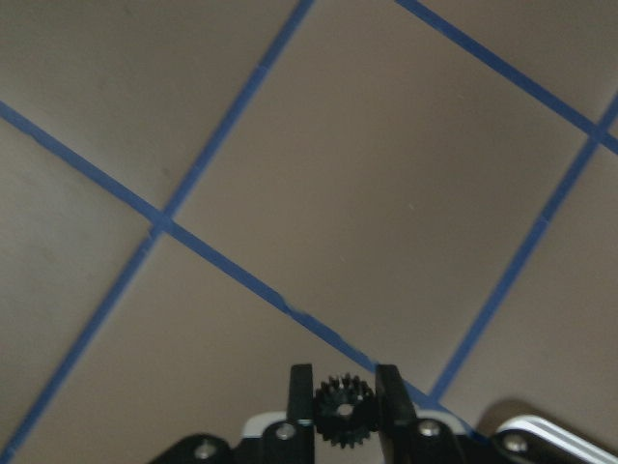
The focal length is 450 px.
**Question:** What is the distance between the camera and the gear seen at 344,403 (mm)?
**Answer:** 133 millimeters

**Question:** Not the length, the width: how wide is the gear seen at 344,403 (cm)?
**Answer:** 1.8 centimeters

